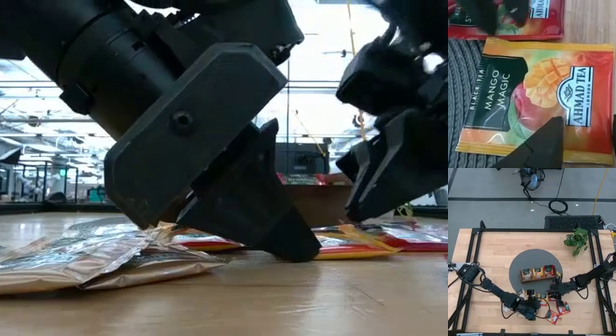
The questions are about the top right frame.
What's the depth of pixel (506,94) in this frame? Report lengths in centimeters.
11.9 centimeters

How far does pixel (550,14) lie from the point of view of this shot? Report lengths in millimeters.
133 millimeters

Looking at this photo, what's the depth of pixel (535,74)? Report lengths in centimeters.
11.9 centimeters

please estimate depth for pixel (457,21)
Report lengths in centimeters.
15.4 centimeters

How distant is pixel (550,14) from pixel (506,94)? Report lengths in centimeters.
5.5 centimeters

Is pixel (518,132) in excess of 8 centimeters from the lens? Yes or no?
Yes

